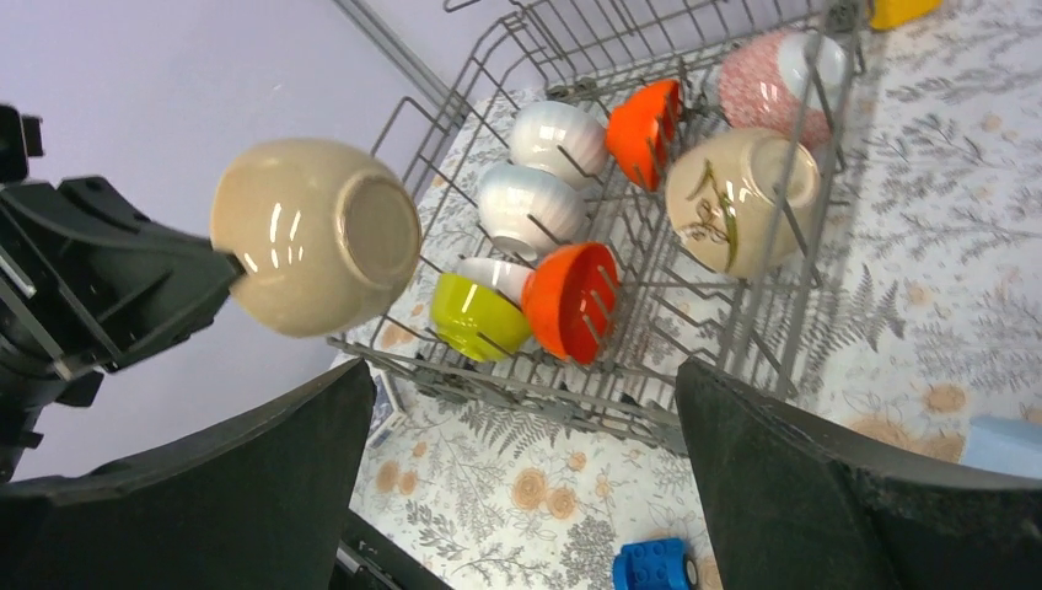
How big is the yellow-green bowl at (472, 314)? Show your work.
Real span ≈ 9.8 cm
Edges: (434, 295), (519, 348)
Span in the image = √((519 - 434)² + (348 - 295)²) = 100 px
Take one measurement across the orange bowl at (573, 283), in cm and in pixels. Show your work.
Real span ≈ 9.8 cm
Edges: (557, 356), (580, 243)
Span in the image = √((580 - 557)² + (356 - 243)²) = 115 px
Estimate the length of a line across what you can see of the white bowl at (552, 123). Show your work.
Real span ≈ 10.8 cm
Edges: (515, 122), (606, 161)
Span in the image = √((606 - 515)² + (161 - 122)²) = 99 px
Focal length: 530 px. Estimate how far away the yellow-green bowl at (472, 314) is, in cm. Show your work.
Distance = focal length × real span / span in the image = 530 × 9.8 / 100 = 51.9 cm
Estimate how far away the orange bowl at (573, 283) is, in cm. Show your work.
Distance = focal length × real span / span in the image = 530 × 9.8 / 115 = 45.2 cm
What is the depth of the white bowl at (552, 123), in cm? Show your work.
Distance = focal length × real span / span in the image = 530 × 10.8 / 99 = 57.8 cm
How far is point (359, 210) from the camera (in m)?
0.261
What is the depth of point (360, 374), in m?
0.137
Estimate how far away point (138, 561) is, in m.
0.060
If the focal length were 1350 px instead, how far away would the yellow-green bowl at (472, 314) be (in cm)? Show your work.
Distance = focal length × real span / span in the image = 1350 × 9.8 / 100 = 132.3 cm
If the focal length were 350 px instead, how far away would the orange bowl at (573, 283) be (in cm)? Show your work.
Distance = focal length × real span / span in the image = 350 × 9.8 / 115 = 29.8 cm
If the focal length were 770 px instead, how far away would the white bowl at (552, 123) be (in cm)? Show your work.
Distance = focal length × real span / span in the image = 770 × 10.8 / 99 = 84.0 cm
